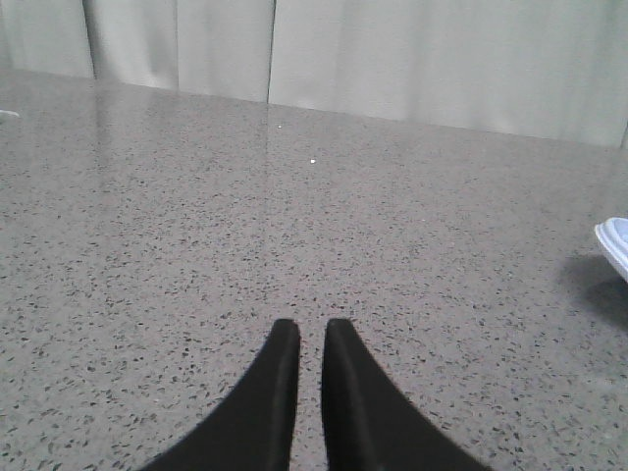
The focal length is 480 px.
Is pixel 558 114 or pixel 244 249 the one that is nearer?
pixel 244 249

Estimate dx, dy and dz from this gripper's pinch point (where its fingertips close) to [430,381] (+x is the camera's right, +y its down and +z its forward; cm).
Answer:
(5.1, 4.0, 9.8)

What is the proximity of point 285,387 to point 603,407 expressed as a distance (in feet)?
0.63

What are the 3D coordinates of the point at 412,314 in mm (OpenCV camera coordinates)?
(52, 52, 256)

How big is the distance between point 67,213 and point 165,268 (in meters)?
0.10

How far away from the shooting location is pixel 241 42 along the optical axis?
0.60 meters

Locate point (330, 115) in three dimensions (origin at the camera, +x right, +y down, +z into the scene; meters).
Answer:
(0.019, -0.126, 0.603)

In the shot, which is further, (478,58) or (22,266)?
(478,58)

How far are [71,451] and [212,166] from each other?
0.28 m

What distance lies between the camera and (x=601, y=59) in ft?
1.83

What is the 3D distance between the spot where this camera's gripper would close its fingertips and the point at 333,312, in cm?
13.6

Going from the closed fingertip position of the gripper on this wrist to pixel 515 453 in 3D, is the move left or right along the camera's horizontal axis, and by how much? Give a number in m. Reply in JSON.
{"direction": "right", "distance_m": 0.077}

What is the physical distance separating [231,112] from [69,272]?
0.35 meters

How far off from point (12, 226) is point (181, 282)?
0.12 meters

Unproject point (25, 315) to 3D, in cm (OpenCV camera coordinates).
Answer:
(-13.4, 4.6, 22.7)

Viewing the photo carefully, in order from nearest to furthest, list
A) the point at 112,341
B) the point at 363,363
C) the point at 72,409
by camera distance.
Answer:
the point at 363,363
the point at 72,409
the point at 112,341

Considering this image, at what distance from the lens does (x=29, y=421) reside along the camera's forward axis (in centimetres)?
17.7

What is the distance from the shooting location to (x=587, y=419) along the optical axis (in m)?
0.20

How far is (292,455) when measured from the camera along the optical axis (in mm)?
175

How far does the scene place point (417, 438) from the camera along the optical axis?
0.07 metres

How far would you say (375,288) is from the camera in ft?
0.90

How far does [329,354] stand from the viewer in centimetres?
9.7

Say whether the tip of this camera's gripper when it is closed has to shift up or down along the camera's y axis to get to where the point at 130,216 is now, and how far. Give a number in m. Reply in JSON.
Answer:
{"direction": "up", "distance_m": 0.033}

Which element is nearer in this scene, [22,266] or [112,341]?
[112,341]

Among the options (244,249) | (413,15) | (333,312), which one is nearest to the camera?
(333,312)

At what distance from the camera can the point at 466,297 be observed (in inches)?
10.81

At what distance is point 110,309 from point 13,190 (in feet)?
0.54
